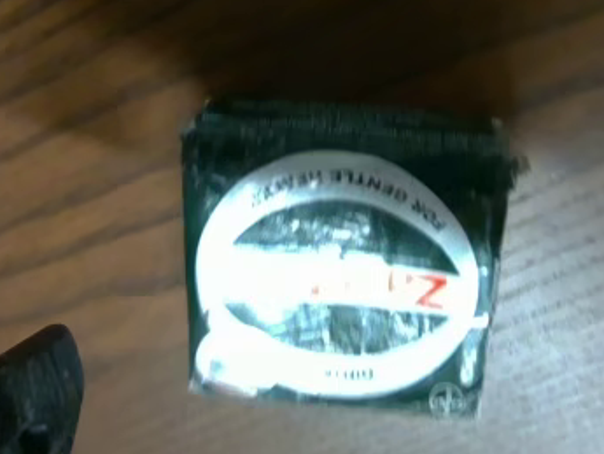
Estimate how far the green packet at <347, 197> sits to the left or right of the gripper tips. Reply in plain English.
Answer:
Close to 0.2 centimeters right.
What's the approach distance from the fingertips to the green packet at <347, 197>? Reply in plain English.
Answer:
That'd be 2.3 centimeters.
